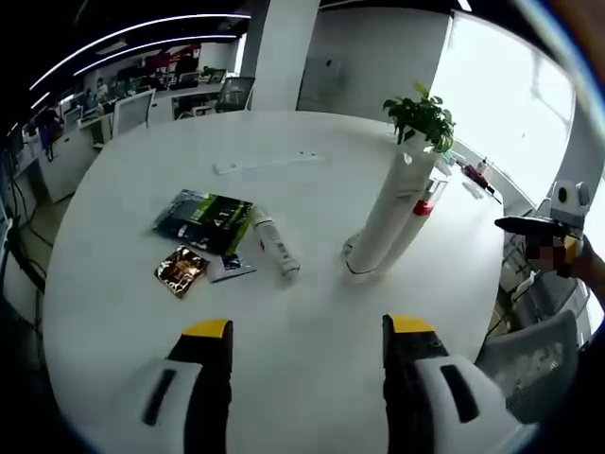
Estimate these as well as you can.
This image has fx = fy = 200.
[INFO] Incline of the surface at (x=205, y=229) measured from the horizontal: 1°
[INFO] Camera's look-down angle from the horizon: 43°
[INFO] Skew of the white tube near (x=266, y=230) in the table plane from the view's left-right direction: 60°
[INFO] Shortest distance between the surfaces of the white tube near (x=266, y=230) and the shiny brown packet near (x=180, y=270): 7.5 centimetres
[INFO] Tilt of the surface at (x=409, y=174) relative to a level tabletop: 81°
